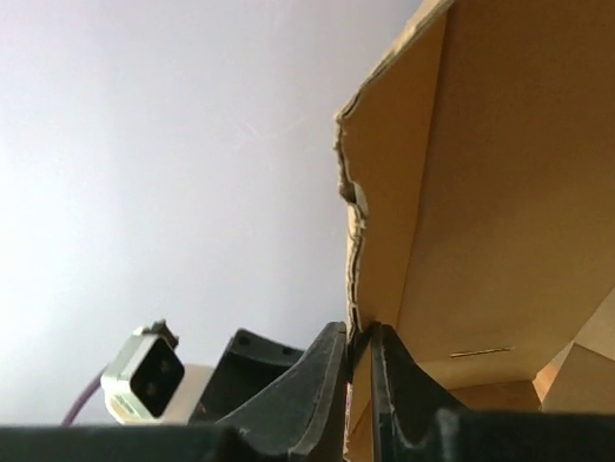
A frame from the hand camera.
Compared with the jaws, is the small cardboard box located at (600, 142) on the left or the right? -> right
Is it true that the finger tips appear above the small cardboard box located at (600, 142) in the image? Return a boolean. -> false
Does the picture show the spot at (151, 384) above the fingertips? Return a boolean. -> false
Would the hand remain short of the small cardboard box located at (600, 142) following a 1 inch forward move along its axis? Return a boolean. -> true
